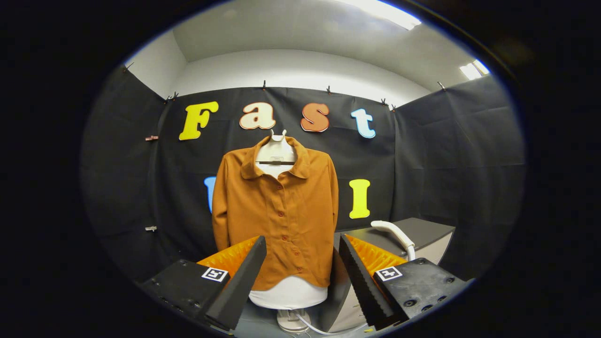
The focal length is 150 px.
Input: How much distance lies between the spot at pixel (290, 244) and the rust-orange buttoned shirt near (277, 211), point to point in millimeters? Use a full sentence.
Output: As the crow flies, the spot at pixel (290, 244) to the rust-orange buttoned shirt near (277, 211) is 138 mm.
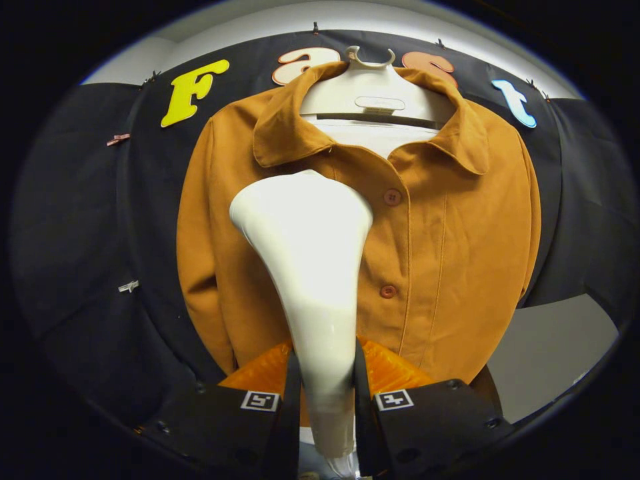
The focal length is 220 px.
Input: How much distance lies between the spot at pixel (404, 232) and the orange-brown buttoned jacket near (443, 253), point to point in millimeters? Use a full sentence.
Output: As the crow flies, the spot at pixel (404, 232) to the orange-brown buttoned jacket near (443, 253) is 48 mm.
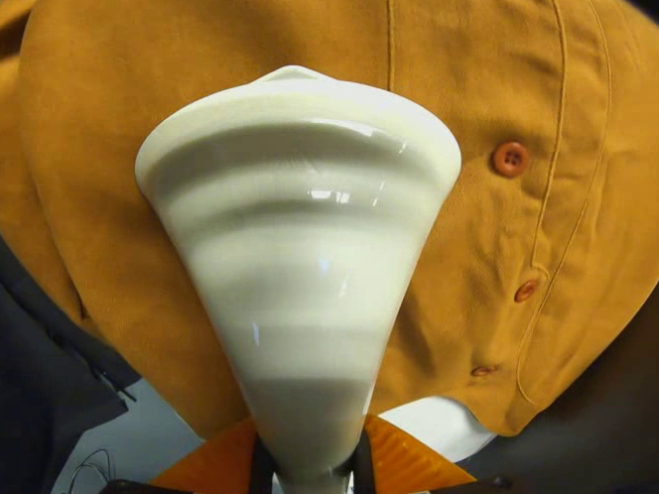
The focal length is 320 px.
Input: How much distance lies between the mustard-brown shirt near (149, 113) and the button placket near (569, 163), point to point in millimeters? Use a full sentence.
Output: As the crow flies, the mustard-brown shirt near (149, 113) to the button placket near (569, 163) is 160 mm.
